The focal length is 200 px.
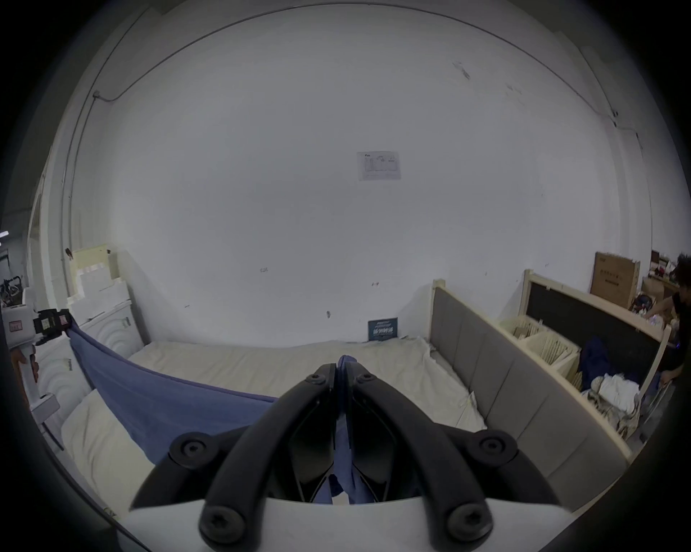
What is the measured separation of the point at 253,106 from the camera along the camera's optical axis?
845mm

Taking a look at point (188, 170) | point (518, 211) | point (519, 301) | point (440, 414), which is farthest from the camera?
point (519, 301)

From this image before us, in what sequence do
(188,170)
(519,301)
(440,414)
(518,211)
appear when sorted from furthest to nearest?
(519,301)
(518,211)
(188,170)
(440,414)

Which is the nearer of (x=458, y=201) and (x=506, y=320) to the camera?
(x=458, y=201)

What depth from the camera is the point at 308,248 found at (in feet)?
3.467

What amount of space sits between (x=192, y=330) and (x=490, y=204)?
7.034 feet

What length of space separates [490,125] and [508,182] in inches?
15.96

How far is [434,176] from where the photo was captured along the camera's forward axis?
38.32 inches

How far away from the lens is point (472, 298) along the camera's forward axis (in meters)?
1.145

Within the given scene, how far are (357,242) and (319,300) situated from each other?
0.381 meters

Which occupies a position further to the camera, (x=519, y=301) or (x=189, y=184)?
(x=519, y=301)

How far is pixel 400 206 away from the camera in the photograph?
39.95 inches

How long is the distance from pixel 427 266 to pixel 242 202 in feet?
3.564

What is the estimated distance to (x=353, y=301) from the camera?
1128 millimetres

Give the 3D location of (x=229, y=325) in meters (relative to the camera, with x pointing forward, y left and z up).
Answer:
(1.146, 0.741, -0.314)

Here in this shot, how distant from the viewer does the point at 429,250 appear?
107.0 cm

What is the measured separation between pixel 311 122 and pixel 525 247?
159.4cm

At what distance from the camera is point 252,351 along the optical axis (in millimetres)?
1085

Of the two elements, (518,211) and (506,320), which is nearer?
(518,211)

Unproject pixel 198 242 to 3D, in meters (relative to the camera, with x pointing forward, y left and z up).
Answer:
(1.026, 0.894, 0.207)

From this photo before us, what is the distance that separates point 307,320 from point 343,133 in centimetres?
105.1

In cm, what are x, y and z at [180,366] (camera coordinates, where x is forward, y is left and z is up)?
(83.5, 93.9, -51.2)

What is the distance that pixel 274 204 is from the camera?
3.270 feet
